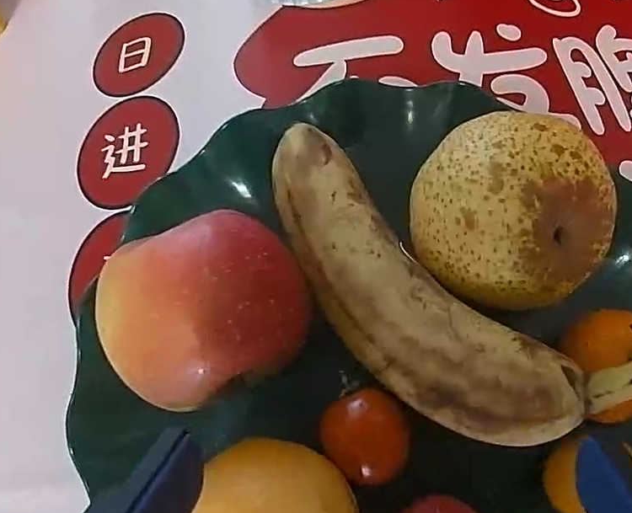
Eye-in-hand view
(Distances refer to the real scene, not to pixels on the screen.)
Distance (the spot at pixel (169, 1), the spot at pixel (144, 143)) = 108 mm
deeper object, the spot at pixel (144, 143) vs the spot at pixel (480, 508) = the spot at pixel (144, 143)
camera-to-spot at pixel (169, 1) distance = 279 mm
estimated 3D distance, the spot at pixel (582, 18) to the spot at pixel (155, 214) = 249 mm
